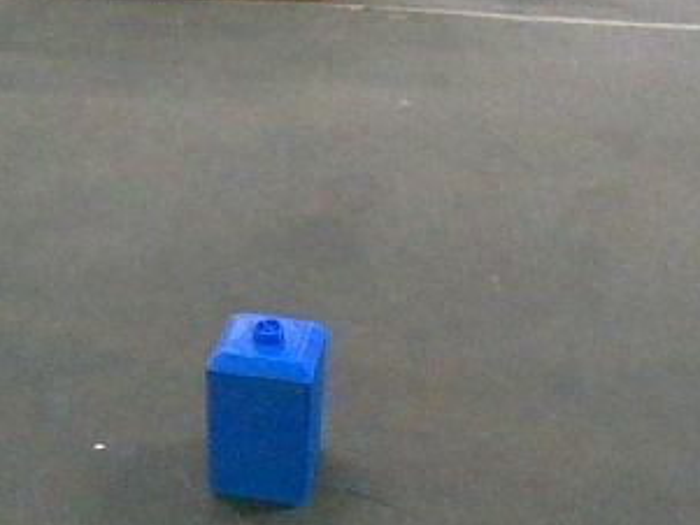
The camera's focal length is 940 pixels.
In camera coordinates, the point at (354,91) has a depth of 40in.
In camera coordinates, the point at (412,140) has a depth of 35in.
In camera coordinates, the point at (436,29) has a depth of 52in.
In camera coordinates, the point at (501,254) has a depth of 26in.
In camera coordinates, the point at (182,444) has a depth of 18in.
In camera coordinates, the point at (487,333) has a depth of 22in.
